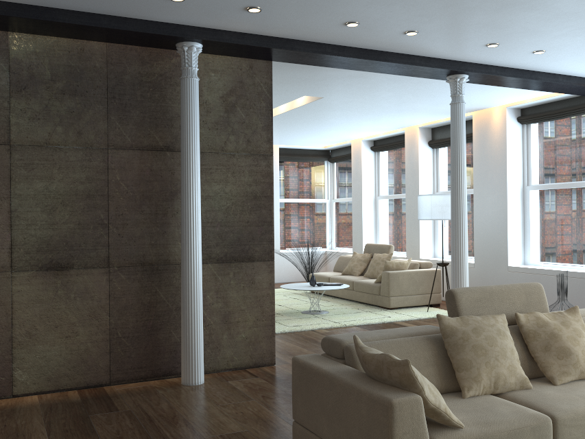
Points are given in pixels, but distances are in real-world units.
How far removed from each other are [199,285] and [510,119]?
5898mm

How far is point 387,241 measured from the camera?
12.3 metres

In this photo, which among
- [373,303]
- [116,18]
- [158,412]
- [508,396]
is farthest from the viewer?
[373,303]

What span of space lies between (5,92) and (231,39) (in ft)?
6.13

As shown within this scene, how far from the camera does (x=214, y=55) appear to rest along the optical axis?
18.2 ft

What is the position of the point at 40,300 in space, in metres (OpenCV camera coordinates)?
(-2.04, 0.66, 4.88)

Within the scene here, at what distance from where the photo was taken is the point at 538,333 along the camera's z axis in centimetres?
380

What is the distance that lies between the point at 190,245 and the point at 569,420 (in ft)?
10.3

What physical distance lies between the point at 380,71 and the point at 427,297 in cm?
436

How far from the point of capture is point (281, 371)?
5574mm

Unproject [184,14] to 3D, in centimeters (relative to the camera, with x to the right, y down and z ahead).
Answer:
(-84, -160, 473)

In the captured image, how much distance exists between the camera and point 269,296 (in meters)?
5.77

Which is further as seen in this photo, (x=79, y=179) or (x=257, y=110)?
(x=257, y=110)

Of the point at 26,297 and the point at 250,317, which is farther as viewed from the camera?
the point at 250,317

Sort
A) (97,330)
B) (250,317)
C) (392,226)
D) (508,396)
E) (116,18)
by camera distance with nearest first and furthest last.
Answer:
1. (508,396)
2. (116,18)
3. (97,330)
4. (250,317)
5. (392,226)

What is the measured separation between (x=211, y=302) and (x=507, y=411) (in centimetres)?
300

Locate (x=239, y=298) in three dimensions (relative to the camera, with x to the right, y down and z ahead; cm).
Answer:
(-50, 73, 564)

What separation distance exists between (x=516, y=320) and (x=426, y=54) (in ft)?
10.0

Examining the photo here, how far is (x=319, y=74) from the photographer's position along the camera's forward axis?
266 inches

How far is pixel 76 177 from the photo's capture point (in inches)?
197

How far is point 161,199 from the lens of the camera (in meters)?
5.32

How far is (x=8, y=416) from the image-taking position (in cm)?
434
